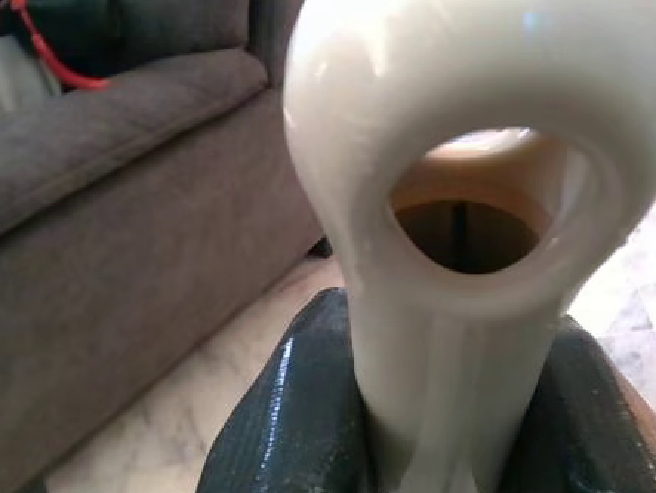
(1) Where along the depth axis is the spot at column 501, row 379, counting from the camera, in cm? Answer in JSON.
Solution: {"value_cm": 6.1}
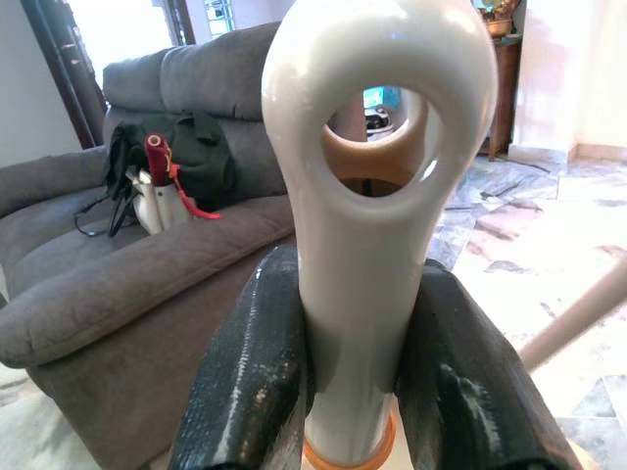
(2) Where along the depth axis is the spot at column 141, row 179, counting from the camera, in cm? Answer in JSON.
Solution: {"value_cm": 98.3}
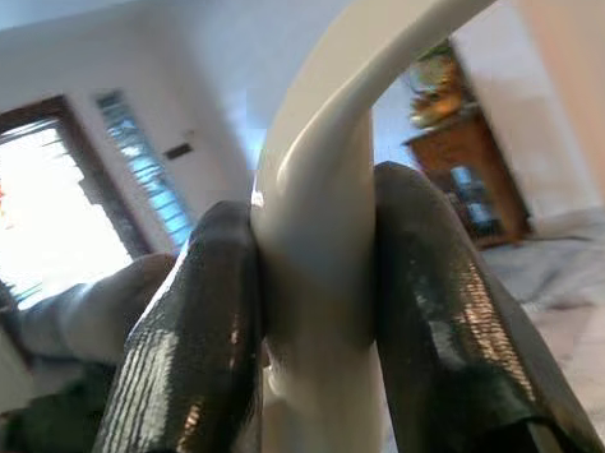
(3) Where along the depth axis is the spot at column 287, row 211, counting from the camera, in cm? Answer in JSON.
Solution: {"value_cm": 7.6}
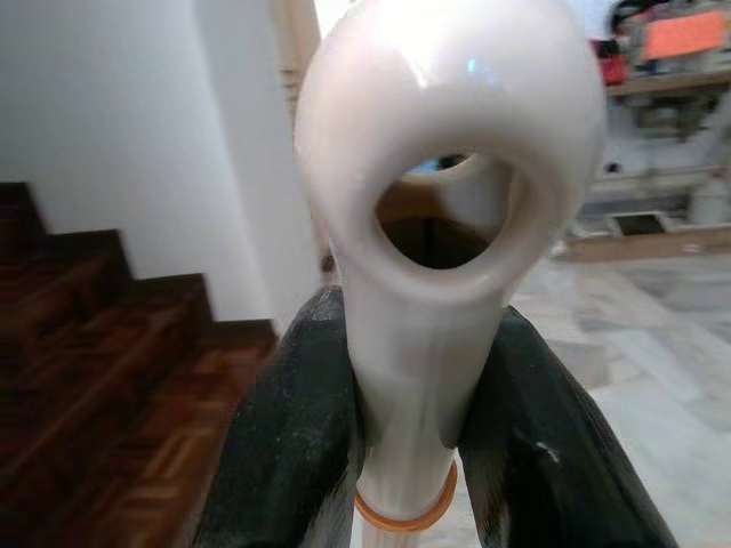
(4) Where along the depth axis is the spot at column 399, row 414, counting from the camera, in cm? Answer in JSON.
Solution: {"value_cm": 7.0}
